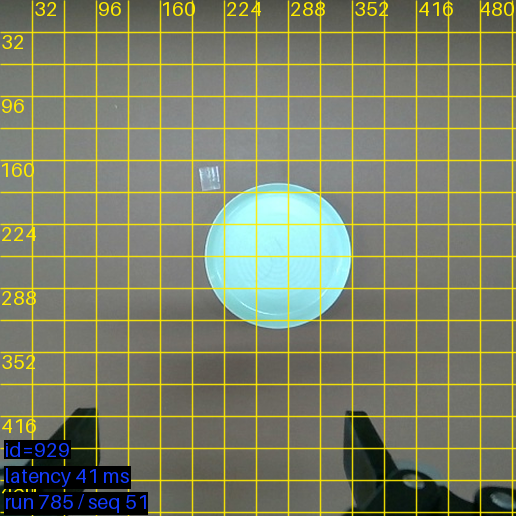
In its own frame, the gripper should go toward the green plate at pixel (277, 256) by 5 centimeters to the right and 4 centimeters up.
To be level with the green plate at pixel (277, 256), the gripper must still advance 38 centimeters.
